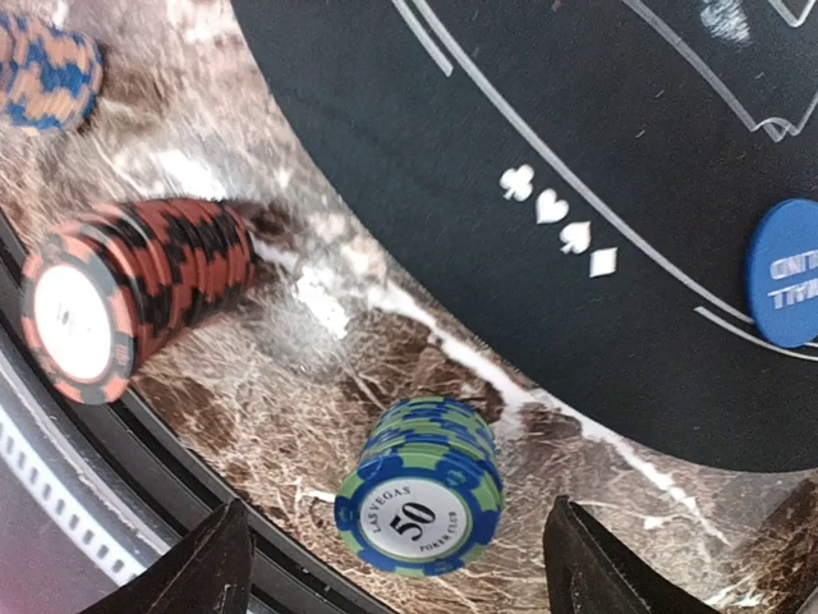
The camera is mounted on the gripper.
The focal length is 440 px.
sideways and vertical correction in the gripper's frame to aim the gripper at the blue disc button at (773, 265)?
0.116 m right / 0.056 m up

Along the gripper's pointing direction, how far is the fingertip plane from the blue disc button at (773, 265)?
0.035 m

